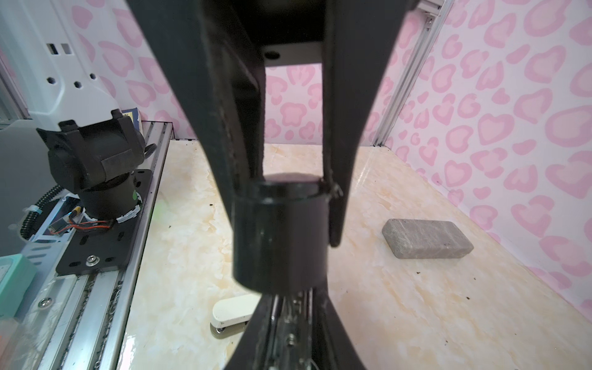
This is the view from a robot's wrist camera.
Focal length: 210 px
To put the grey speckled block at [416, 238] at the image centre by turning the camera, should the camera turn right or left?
right

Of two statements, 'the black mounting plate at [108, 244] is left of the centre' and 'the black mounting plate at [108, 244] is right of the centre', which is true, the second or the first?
the first

